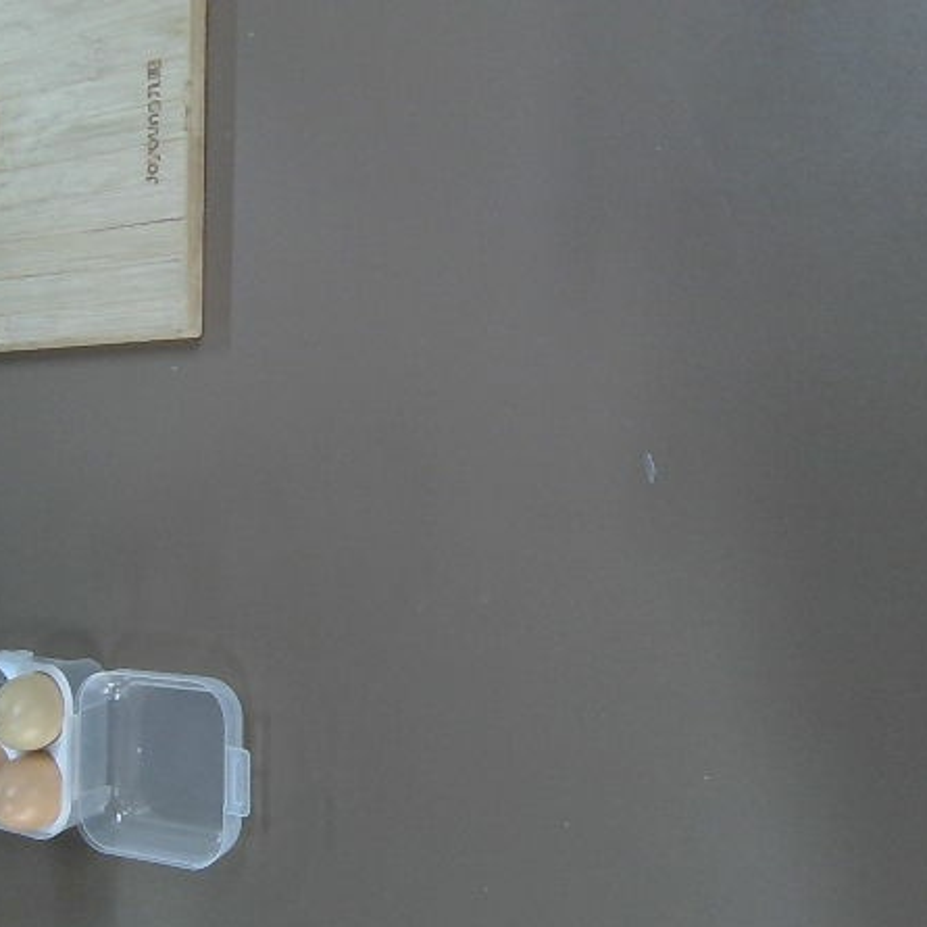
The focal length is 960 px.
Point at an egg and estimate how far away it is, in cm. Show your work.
Position in the image: (26, 717)
Edge pixels: (26, 675), (26, 748)
Apparent span = 748 − 675 = 73 px
True span ≈ 4.0 cm
Distance = focal length × true span / apparent span = 960 × 4.0 / 73 = 52.6 cm
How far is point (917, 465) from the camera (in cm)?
38.5
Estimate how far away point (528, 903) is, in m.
0.46
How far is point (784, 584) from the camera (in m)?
0.41
